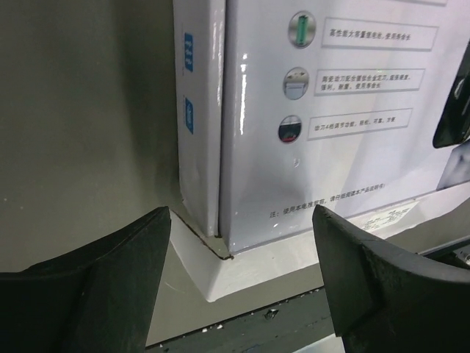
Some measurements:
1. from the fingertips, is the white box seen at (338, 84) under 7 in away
Yes.
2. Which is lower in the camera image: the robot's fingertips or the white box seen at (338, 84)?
The robot's fingertips.
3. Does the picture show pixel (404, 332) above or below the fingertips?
Below.
